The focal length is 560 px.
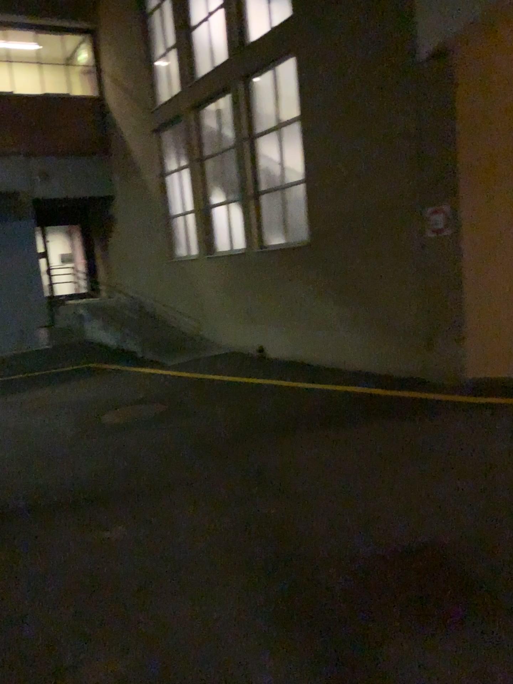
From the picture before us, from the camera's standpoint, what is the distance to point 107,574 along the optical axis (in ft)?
9.88

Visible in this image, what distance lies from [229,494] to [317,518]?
2.47 ft

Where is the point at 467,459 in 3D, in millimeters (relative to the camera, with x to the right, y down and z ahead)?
(1540, 907, 4098)

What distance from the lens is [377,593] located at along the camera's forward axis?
2.60 metres

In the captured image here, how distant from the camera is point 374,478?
3.93 metres

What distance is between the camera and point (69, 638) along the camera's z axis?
2.48 meters

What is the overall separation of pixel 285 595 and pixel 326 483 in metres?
1.36

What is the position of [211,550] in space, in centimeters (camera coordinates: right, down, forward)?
(-25, 120, 314)

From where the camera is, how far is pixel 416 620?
238 cm

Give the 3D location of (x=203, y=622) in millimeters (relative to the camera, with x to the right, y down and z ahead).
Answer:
(-230, 1270, 2490)

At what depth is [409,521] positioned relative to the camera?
10.7ft

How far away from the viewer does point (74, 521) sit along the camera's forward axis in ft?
12.4

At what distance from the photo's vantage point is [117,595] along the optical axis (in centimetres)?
279

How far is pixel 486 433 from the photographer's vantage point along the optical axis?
461 centimetres
